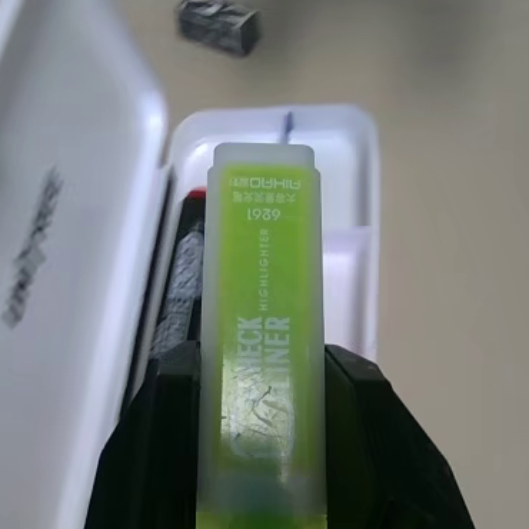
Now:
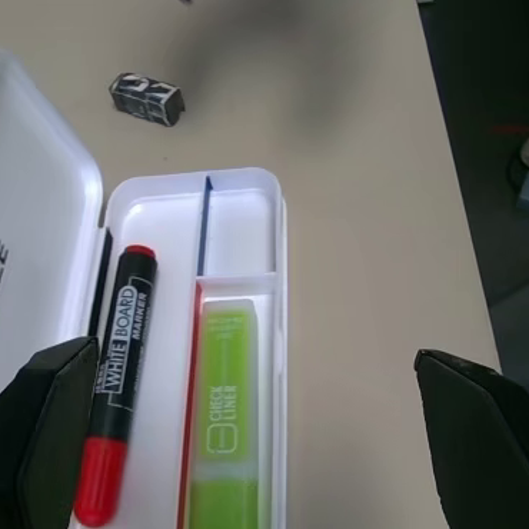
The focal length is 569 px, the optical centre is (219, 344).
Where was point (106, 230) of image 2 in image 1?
[169, 170]
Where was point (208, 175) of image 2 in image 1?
[288, 112]
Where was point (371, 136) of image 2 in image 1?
[480, 77]
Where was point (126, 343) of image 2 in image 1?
[189, 301]
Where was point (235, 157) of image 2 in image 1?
[317, 96]
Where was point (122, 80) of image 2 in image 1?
[190, 2]
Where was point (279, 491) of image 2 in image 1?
hidden
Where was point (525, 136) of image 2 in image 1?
out of view
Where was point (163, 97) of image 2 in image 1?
[238, 22]
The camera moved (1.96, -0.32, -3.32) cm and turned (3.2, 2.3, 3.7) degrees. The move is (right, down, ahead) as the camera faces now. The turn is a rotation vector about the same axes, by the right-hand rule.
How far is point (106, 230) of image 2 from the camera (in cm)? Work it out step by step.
Same point in image 1: (169, 170)
Lens distortion: small
Without the rotation = (169, 170) rotated by (-3.2, -2.3, -3.7) degrees = (137, 208)
Disparity in x = 137 − 106 = 31 px
Pixels from centre = 137 − 219 = -82 px
Depth = (focal length × move right − pixels from centre × move ahead) ÷ disparity = (569 × 1.96 − (-82) × (-3.32)) ÷ 31 = (1115.24 − 272.24) ÷ 31 = 843 ÷ 31 = 27.2 cm
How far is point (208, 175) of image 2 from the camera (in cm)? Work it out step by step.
Same point in image 1: (288, 112)
Lens distortion: small
Without the rotation = (288, 112) rotated by (-3.2, -2.3, -3.7) degrees = (250, 146)
Disparity in x = 250 − 208 = 42 px
Pixels from centre = 250 − 219 = 31 px
Depth = (focal length × move right − pixels from centre × move ahead) ÷ disparity = (569 × 1.96 − 31 × (-3.32)) ÷ 42 = (1115.24 − (-102.92)) ÷ 42 = 1218.16 ÷ 42 = 29.0 cm
